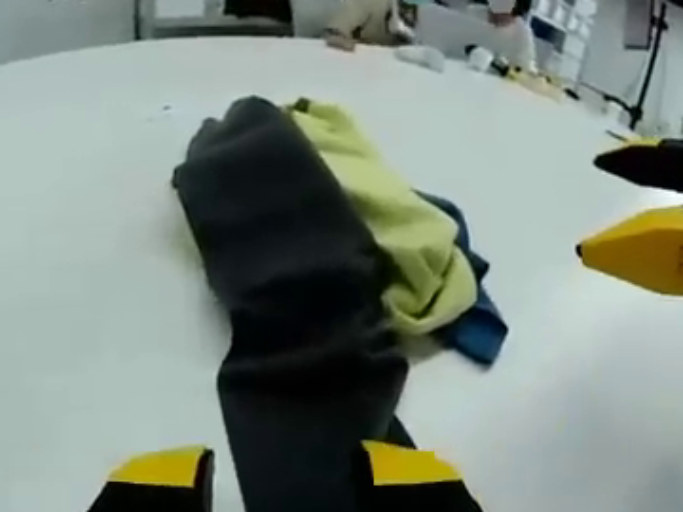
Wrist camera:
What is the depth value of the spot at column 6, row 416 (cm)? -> 13.6 cm
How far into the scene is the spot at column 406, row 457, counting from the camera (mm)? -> 95 mm
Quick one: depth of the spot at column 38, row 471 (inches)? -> 4.9 in
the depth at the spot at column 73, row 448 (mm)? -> 139 mm
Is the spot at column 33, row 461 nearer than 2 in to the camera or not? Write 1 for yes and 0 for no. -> 0
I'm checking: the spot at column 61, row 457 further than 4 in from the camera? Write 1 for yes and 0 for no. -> 1
